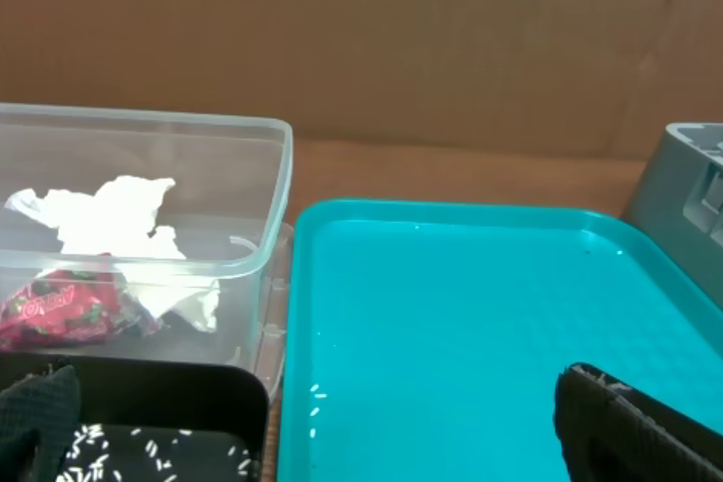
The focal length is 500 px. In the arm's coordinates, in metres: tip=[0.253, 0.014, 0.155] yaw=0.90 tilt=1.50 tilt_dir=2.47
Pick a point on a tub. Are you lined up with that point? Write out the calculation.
Tub: pixel (257, 143)
Where the gripper would land if it went straight down: below the picture
Gap right in the picture: about -0.043 m
Gap up in the picture: about 0.284 m
Picture right, in the arm's axes = (cos(yaw), sin(yaw)) = (cos(0.90), sin(0.90)) = (0.622, 0.783)
Picture up, in the arm's axes = (-sin(yaw), cos(yaw)) = (-0.783, 0.622)
Move = gap right * picture right + gap up * picture up = -0.043 * (0.622, 0.783) + 0.284 * (-0.783, 0.622) = (-0.249, 0.143) m
Target = tip + move = (0.253, 0.014) + (-0.249, 0.143) = (0.004, 0.157) m
Distance to move = sqrt((-0.249)^2 + 0.143^2) = 0.287 m
Lined up (within 0.02 m)? 0.287 >= 0.02, so no
